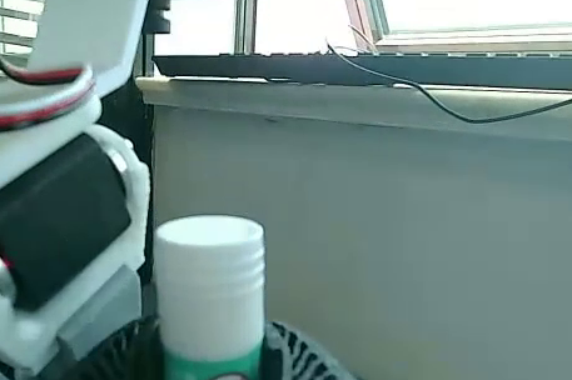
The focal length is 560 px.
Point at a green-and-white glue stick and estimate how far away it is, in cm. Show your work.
Pixel: (209, 348)
Opposite edges: (164, 368), (259, 368)
Span in pixels = 259 − 164 = 95 px
Physical span ≈ 2.0 cm
Distance from the camera = focal length × physical span / span in pixels = 560 × 2.0 / 95 = 11.8 cm
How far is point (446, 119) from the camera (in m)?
0.40
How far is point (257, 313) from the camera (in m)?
0.12
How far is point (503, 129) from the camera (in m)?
0.38
